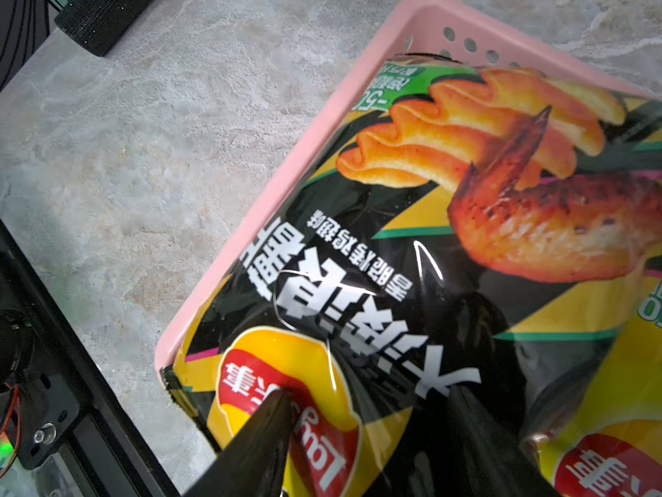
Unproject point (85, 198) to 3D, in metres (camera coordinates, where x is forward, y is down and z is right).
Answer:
(0.306, -0.047, -0.240)

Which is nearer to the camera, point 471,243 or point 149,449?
point 471,243

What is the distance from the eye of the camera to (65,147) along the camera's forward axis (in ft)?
1.056

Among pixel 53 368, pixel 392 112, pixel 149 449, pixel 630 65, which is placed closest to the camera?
pixel 392 112

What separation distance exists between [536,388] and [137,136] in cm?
36.3

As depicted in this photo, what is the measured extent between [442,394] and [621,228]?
0.235 feet

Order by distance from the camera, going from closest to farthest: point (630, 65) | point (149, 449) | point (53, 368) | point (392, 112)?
point (392, 112) < point (630, 65) < point (149, 449) < point (53, 368)

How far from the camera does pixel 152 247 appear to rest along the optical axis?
0.278m

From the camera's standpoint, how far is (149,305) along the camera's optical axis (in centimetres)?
27.1

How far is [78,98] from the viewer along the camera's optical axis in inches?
12.84

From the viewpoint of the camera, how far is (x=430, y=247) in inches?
3.61

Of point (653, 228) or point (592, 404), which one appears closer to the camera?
point (653, 228)

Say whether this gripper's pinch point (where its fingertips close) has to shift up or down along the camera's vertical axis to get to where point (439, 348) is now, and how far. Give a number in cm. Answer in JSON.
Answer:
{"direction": "up", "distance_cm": 2.0}

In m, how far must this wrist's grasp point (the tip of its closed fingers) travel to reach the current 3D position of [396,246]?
0.052

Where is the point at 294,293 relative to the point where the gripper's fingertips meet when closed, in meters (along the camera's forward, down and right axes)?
(0.008, -0.035, -0.025)

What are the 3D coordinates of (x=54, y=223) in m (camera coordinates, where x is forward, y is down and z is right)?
(0.312, -0.024, -0.272)

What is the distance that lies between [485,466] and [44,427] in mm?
363

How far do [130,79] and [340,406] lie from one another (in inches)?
14.48

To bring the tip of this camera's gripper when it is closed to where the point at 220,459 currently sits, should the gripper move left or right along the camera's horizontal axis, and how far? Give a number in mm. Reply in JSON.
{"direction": "left", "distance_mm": 38}

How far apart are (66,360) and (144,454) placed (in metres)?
0.111

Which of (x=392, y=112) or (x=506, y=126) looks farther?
(x=392, y=112)

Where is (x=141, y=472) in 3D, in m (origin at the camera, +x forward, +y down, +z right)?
(0.252, 0.172, -0.154)

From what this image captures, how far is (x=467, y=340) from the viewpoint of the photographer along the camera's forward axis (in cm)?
8.4

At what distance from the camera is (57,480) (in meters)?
0.270

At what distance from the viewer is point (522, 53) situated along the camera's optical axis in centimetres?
14.4

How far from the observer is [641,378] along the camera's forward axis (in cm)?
11.5

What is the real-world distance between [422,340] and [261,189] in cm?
20.4
